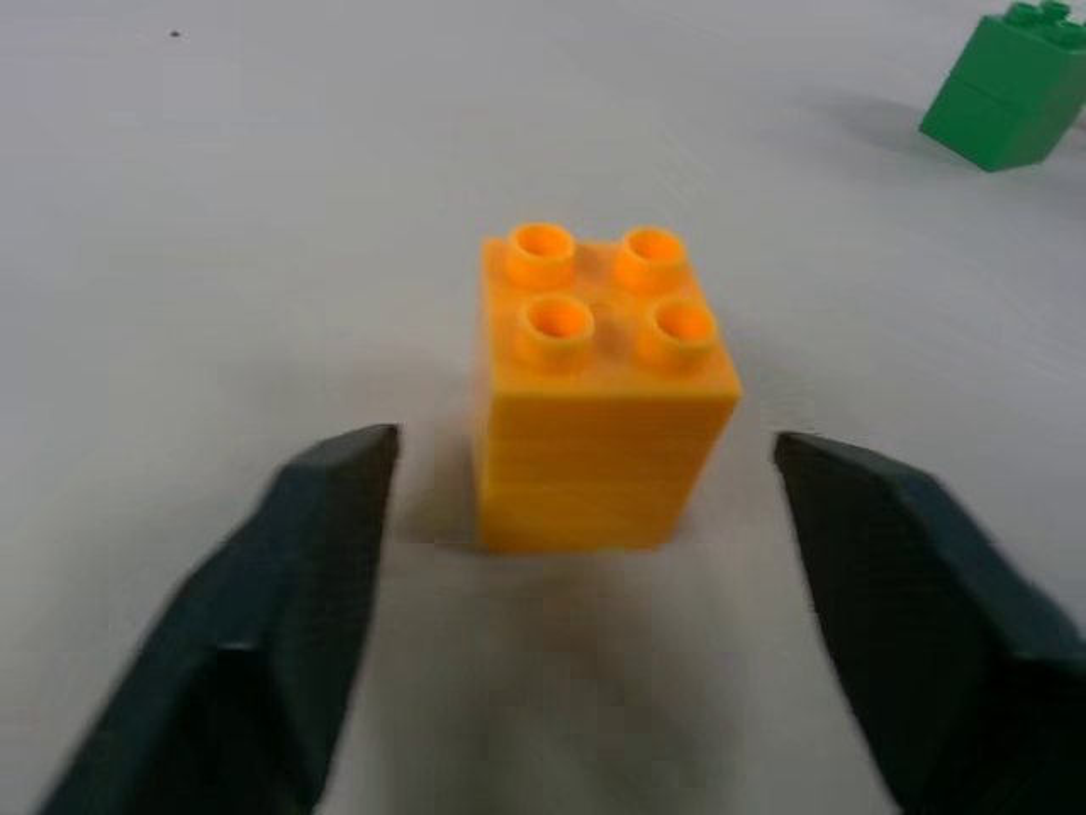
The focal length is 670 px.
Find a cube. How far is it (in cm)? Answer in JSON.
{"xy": [598, 399], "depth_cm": 9.2}
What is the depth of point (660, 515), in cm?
11.4
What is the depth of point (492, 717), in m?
0.10
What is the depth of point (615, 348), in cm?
9.8
